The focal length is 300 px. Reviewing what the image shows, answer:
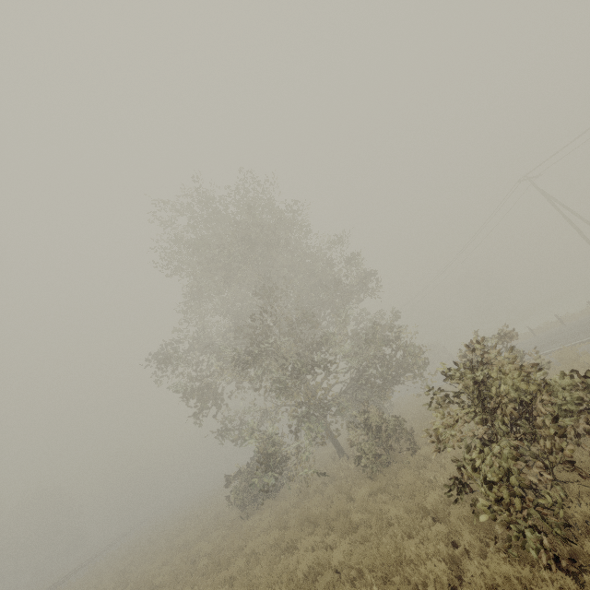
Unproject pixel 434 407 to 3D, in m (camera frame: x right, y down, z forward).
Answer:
(2.92, 2.36, 6.18)

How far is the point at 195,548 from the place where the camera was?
14.4 m

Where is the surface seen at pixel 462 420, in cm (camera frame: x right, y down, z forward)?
(313, 236, 552)

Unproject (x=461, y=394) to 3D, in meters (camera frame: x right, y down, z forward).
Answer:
(3.67, 2.19, 6.51)

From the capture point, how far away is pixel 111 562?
83.9 ft

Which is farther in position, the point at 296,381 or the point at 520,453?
the point at 296,381

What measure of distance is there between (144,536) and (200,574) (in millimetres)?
23298

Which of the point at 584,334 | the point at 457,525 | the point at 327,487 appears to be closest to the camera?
the point at 457,525

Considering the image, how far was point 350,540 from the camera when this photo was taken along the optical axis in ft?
25.0

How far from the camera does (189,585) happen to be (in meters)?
10.7

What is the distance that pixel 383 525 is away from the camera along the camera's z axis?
7.79 metres

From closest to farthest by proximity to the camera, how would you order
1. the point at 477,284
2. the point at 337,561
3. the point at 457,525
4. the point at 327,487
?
the point at 457,525
the point at 337,561
the point at 327,487
the point at 477,284

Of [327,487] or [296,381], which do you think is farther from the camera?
[327,487]

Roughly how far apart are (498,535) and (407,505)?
2.87 meters

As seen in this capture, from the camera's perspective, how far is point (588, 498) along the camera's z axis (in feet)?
16.3

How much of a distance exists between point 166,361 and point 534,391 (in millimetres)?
16618

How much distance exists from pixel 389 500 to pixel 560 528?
6078 millimetres

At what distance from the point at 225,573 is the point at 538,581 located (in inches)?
374

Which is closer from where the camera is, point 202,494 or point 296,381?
point 296,381

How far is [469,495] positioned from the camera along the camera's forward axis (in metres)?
7.16
